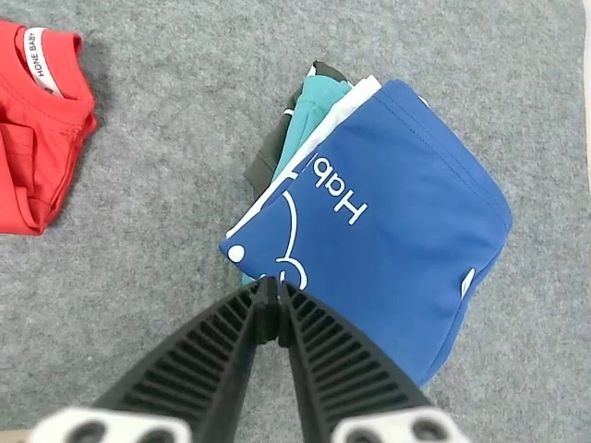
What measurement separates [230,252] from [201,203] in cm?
6.2

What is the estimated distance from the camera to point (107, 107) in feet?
0.96

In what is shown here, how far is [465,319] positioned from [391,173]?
17.8 centimetres

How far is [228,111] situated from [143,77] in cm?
6.4

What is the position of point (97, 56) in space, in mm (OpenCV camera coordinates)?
(-145, -116, 293)

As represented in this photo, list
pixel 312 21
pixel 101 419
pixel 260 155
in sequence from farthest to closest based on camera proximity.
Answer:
1. pixel 312 21
2. pixel 260 155
3. pixel 101 419

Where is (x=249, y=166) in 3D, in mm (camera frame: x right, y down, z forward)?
(-43, -43, 323)

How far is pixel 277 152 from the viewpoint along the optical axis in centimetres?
31.3

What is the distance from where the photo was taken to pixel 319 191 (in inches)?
10.95

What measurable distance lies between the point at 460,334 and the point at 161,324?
10.18 inches

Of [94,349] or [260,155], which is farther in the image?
[260,155]

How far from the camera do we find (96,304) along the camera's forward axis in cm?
27.4

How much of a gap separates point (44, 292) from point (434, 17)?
41.0cm

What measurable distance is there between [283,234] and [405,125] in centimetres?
11.5

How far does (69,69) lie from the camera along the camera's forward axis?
0.26 metres

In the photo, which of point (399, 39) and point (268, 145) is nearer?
point (268, 145)

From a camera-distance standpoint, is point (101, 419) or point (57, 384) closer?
point (101, 419)

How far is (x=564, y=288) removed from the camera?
434 mm

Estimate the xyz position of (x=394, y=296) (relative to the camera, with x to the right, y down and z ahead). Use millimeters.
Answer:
(58, 48, 266)

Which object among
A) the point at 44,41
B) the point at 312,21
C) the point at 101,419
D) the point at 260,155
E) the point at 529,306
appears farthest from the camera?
the point at 529,306

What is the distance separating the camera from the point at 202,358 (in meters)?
0.10

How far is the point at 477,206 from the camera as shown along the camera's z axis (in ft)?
0.96

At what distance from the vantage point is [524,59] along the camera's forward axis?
1.481ft
